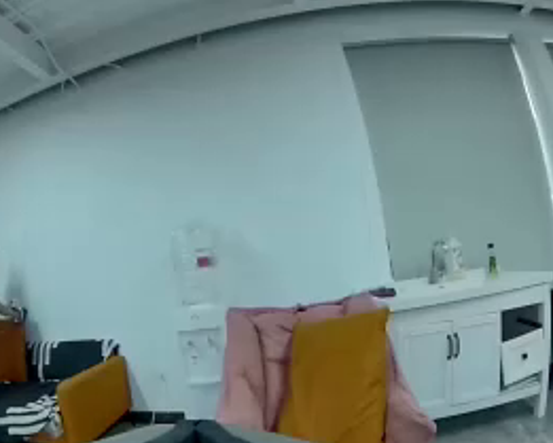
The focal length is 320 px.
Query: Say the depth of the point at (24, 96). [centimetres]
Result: About 210 cm.
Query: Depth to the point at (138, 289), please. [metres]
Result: About 1.99 m.
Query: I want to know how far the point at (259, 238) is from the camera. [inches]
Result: About 81 in.
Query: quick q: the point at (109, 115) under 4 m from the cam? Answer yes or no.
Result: Yes.
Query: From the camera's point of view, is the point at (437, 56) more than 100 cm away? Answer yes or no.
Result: Yes.
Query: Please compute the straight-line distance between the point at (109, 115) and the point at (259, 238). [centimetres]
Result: About 147 cm.
